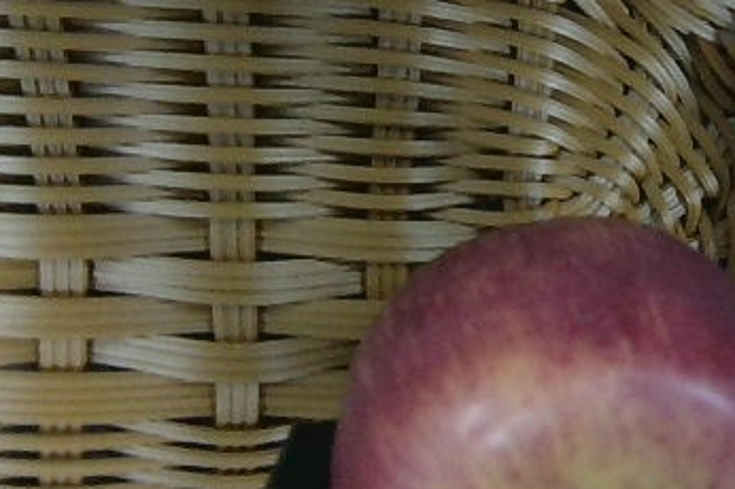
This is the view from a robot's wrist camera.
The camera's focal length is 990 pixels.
The separation between the fingertips and the red apple measures 1.5 inches.
